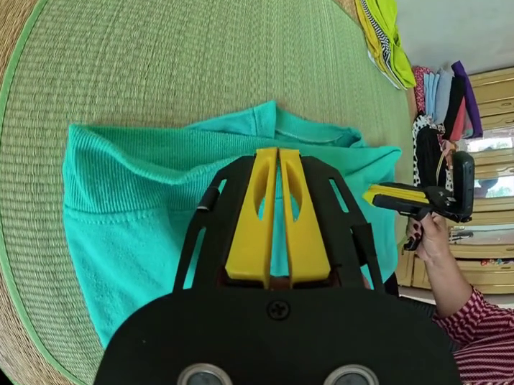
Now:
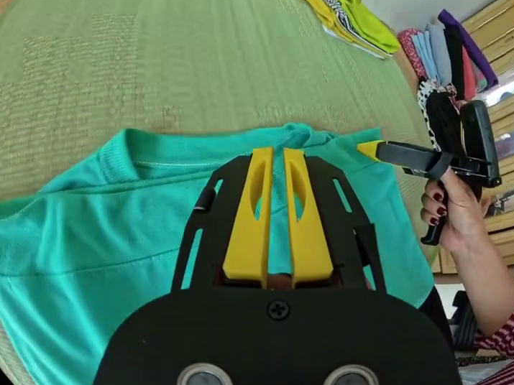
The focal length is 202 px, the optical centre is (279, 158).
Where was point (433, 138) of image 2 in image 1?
[415, 163]
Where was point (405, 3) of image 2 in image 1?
[429, 44]
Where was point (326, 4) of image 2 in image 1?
[376, 36]
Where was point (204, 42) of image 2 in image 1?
[305, 44]
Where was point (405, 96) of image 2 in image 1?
[403, 122]
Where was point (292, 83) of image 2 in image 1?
[347, 96]
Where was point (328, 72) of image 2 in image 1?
[365, 93]
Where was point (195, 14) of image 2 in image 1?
[300, 16]
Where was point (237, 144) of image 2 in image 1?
[319, 131]
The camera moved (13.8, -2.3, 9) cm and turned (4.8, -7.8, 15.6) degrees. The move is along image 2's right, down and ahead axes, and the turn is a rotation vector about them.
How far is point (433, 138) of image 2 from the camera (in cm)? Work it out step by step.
Match in image 1: (415, 163)
Lens distortion: too large to triangulate
Estimated depth ≈ 59.1 cm
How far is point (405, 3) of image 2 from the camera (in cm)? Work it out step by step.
Match in image 1: (429, 44)
Lens distortion: too large to triangulate
Estimated depth ≈ 70.7 cm
